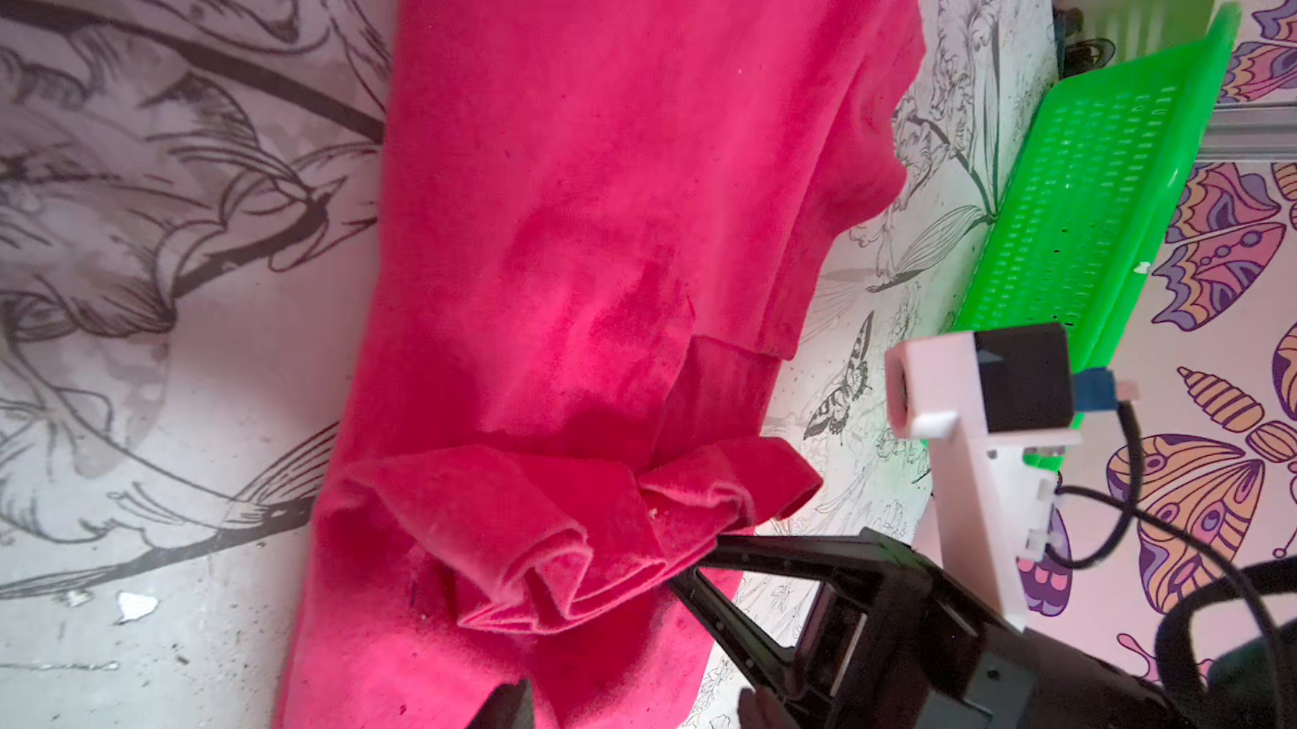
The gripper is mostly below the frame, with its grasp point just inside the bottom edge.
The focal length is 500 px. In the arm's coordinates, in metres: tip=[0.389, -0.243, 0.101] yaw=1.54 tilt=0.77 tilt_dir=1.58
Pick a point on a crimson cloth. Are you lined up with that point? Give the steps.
Crimson cloth: at (638, 157)
Where the gripper would land if lowered straight down: (518, 593)
Offset right in the image ≈ 0.062 m
Offset up in the image ≈ 0.092 m
Image right, in the arm's axes = (cos(yaw), sin(yaw)) = (cos(1.54), sin(1.54)) = (0.031, 1.000)
Image up, in the arm's axes = (-sin(yaw), cos(yaw)) = (-1.000, 0.031)
Move = offset right * image right + offset up * image up = 0.062 * (0.031, 1.000) + 0.092 * (-1.000, 0.031) = (-0.090, 0.065) m
New position = tip + move = (0.389, -0.243) + (-0.090, 0.065) = (0.299, -0.178) m
Distance to move = sqrt((-0.090)^2 + 0.065^2) = 0.111 m
Lined up (within 0.02 m)? 0.111 >= 0.02, so no
